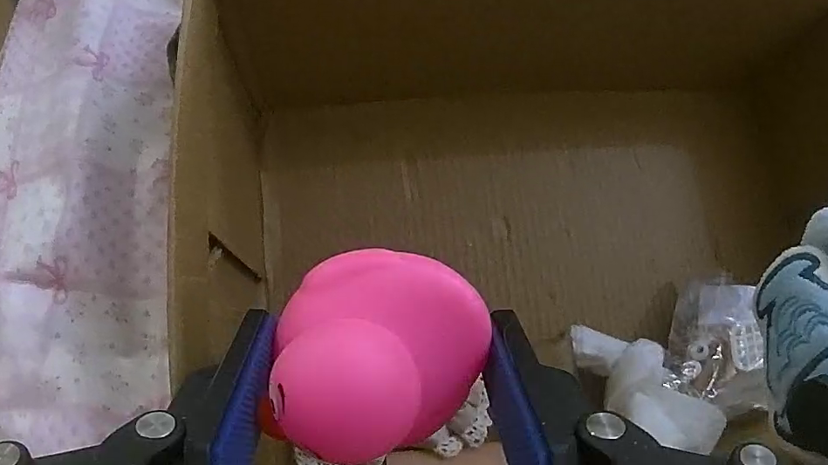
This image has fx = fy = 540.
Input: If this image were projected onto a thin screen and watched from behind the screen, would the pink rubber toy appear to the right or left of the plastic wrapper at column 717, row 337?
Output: right
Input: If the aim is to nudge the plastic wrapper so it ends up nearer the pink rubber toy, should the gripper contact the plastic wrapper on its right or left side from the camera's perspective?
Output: right
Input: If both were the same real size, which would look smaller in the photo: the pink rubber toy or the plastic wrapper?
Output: the plastic wrapper
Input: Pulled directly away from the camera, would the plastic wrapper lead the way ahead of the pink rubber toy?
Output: yes
